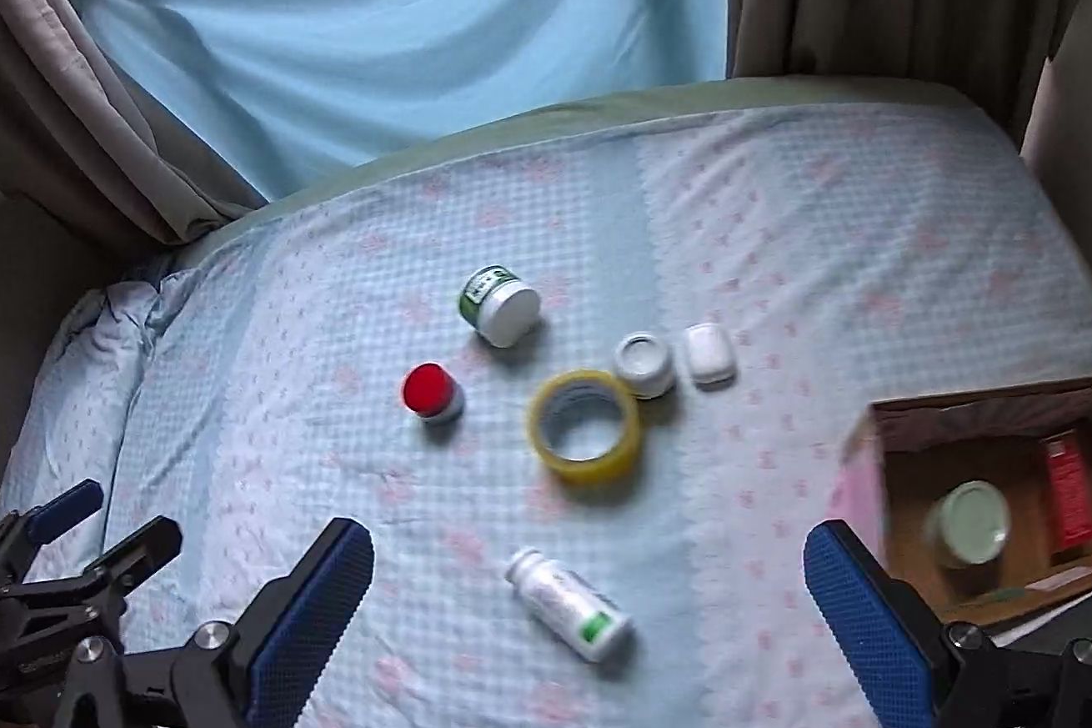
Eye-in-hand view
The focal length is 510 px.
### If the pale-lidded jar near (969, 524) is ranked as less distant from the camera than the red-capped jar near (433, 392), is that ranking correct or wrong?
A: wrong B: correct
B

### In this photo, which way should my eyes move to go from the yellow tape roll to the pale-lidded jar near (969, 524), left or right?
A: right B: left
A

